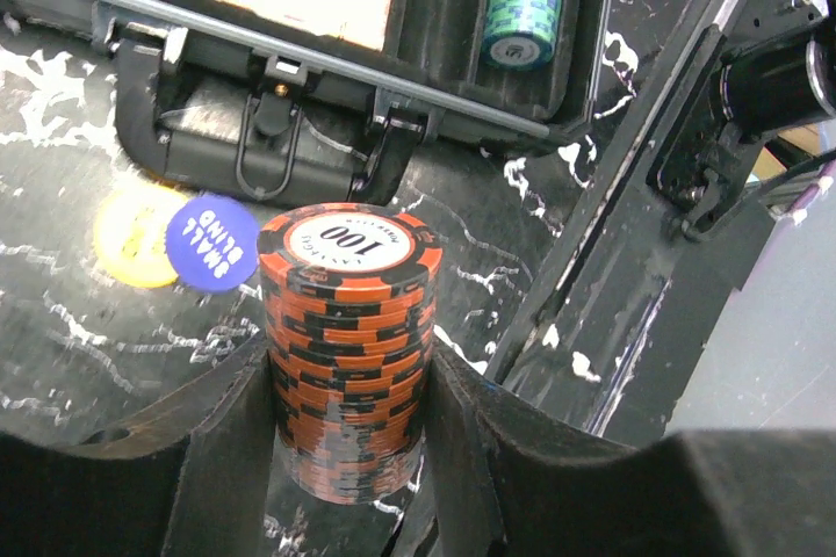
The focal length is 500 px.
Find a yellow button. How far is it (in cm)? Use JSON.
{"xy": [139, 209], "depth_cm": 24.2}
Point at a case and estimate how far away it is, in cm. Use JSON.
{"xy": [430, 95], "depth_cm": 23.5}
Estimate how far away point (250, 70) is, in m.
0.23
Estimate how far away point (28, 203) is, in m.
0.23
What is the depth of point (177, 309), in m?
0.25
